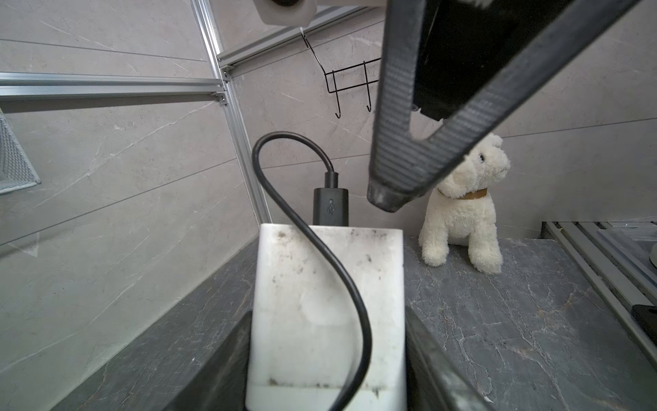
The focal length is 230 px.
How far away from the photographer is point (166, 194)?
51.9cm

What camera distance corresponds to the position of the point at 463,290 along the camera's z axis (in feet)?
1.202

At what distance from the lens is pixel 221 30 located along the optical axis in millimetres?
616

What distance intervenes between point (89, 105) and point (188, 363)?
449mm

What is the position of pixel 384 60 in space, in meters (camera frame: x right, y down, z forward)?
(0.016, -0.036, 0.066)

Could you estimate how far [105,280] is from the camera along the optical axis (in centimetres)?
41.7

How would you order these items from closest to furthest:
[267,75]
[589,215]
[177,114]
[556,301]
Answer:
[556,301], [589,215], [177,114], [267,75]

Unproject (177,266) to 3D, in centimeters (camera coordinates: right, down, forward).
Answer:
(-34.8, 15.4, 52.8)

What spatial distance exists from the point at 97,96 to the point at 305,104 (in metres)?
0.404

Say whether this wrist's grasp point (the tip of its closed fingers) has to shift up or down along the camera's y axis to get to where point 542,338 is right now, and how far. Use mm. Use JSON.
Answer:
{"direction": "down", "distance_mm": 112}

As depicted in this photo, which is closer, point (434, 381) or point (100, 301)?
point (434, 381)

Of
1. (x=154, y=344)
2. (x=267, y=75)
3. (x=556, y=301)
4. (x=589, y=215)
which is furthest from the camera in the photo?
(x=267, y=75)

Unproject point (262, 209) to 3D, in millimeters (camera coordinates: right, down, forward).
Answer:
(-218, 45, 756)

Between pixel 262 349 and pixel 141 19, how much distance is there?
688 mm

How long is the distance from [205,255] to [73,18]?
48.7 centimetres

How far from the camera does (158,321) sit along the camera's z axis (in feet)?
1.485

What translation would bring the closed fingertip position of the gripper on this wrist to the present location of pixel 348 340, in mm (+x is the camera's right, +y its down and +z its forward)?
(7, -7, -20)

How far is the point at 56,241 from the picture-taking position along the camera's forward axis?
14.48 inches

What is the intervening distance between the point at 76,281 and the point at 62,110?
0.267 meters

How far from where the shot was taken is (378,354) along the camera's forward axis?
0.241ft

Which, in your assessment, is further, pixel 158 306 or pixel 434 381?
pixel 158 306

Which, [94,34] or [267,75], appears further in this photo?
[267,75]

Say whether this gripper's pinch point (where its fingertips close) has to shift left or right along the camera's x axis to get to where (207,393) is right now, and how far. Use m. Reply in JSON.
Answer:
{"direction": "left", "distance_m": 0.031}

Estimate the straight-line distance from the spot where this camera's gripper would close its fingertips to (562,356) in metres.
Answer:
0.331

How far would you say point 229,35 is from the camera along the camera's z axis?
2.010ft

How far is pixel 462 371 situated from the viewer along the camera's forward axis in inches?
10.44

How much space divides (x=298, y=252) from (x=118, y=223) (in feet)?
1.741
